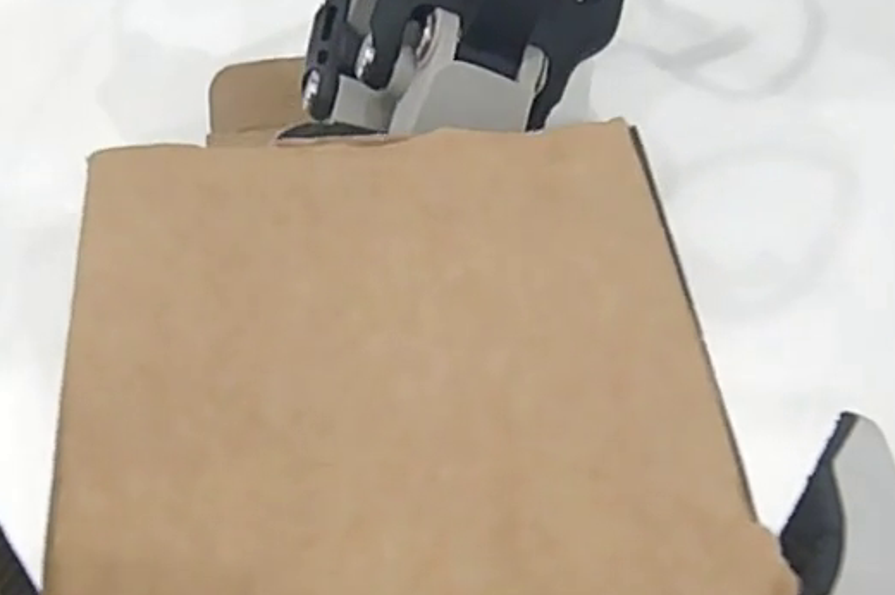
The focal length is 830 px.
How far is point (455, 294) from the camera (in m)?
0.105
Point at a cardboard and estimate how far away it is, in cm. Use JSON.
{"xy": [403, 480], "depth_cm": 8.9}
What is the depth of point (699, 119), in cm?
23.8
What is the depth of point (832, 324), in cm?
20.3
